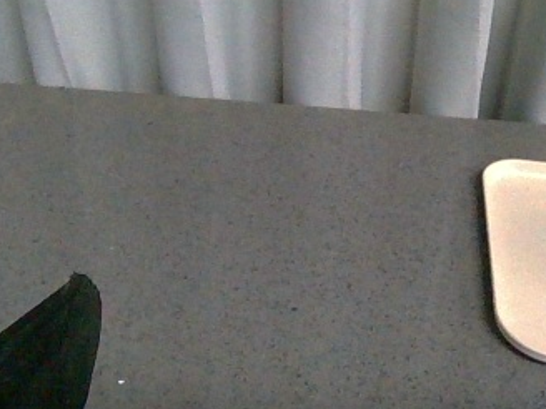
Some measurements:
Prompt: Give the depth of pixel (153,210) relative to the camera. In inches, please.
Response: About 20.8 in

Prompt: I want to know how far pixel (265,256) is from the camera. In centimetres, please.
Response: About 47.9 cm

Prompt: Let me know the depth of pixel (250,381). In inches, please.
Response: About 15.2 in

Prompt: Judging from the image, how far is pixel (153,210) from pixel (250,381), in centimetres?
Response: About 18.9 cm

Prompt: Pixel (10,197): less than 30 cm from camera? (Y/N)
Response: N

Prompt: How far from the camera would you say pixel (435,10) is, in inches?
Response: About 23.2 in

